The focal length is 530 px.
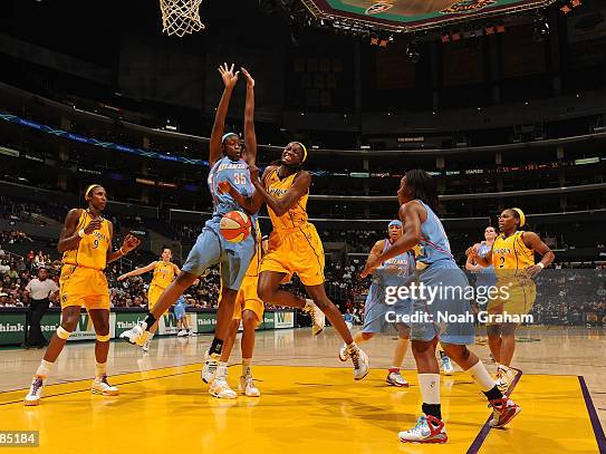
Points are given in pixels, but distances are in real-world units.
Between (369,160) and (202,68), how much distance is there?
49.7 ft

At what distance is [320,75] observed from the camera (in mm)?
43265

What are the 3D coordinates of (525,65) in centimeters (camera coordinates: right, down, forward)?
(1706, -1243, 4058)

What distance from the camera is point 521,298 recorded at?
21.5 ft

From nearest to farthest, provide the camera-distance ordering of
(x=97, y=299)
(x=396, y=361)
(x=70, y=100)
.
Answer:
1. (x=97, y=299)
2. (x=396, y=361)
3. (x=70, y=100)

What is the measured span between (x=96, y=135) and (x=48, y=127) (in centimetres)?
431

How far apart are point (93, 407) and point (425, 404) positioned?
281cm

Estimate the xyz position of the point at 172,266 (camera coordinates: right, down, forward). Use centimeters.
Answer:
(-318, 95, 1299)

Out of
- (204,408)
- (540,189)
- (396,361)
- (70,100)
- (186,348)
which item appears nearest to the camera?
(204,408)

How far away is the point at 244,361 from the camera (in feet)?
17.7

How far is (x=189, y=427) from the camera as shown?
3.76m

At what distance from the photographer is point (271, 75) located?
41.3 meters

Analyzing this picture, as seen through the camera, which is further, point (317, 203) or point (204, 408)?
point (317, 203)

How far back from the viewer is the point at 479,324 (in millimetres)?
19537

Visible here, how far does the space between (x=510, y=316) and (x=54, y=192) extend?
104 ft

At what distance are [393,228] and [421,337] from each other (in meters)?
3.60

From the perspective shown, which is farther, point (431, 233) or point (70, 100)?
point (70, 100)

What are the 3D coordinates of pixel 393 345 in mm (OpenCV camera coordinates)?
(2408, 3150, 14117)

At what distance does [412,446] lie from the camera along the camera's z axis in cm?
332

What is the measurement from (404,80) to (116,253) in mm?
40369

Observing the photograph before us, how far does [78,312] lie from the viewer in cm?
535

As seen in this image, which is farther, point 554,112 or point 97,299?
point 554,112

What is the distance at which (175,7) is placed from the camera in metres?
10.6
